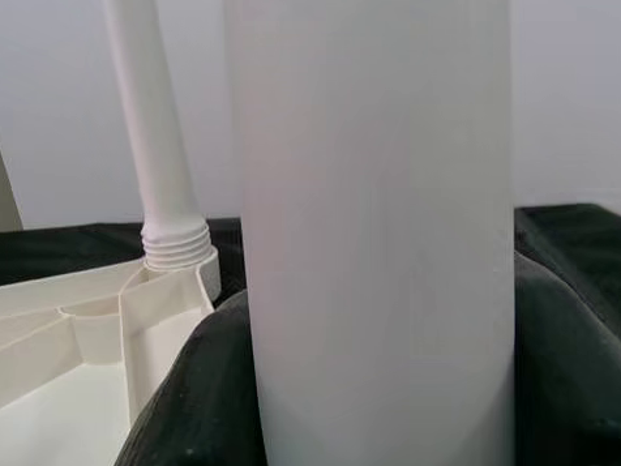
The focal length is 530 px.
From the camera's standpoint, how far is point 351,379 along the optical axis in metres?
0.060

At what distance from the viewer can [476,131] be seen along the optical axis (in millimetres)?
60

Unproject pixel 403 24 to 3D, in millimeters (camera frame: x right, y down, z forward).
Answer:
(10, -23, 57)

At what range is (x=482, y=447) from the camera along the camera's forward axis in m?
0.062

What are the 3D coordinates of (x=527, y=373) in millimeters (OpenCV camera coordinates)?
(26, 17, 62)

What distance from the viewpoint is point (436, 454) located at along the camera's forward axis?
61 millimetres

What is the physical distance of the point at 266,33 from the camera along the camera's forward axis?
6.0 cm

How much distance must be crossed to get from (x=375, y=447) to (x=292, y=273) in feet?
0.073

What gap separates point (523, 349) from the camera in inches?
2.48

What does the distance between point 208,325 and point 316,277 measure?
0.88 inches

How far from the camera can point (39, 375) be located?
0.322 meters

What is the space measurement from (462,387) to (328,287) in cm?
2.0

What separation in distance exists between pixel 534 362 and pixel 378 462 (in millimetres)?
22

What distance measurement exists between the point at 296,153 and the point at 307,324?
0.020m

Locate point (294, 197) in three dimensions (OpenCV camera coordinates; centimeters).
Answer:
(-0.2, -0.4, 6.1)

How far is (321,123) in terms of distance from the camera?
5.8 cm

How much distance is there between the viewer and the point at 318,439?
0.063 metres

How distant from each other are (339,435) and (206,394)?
0.64 inches
